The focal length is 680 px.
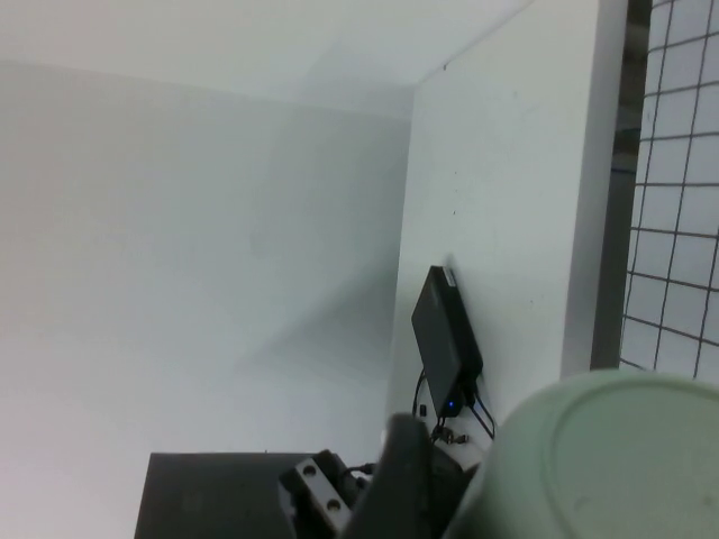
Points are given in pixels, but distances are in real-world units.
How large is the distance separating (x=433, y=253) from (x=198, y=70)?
0.509 metres

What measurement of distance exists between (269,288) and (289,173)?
0.753ft

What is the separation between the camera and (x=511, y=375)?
826mm

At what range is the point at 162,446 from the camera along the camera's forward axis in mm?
1270

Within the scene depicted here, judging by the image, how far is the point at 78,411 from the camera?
3.984ft

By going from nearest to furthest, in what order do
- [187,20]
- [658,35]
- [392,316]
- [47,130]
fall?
1. [658,35]
2. [187,20]
3. [47,130]
4. [392,316]

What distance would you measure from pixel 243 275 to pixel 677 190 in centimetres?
87.9

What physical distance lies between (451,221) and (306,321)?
1.424 feet

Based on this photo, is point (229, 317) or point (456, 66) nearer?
point (456, 66)

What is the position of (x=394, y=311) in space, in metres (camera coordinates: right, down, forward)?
(0.085, 0.064, 1.293)

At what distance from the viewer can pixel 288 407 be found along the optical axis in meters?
1.352

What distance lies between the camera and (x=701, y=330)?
0.539 metres

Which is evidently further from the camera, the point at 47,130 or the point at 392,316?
the point at 392,316

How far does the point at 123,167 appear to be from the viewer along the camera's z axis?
121.8 cm

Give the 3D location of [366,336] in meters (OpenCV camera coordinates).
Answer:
(0.034, 0.121, 1.405)

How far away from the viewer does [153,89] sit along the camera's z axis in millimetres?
1229

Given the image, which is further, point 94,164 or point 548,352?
point 94,164

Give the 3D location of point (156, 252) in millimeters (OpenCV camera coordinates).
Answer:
(-354, -48, 1243)

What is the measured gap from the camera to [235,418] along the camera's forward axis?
1314 mm

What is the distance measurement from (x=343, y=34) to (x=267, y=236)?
1.490ft

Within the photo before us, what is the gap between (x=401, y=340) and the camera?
49.55 inches

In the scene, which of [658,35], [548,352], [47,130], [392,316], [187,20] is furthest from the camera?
[392,316]

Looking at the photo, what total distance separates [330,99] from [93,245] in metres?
0.517
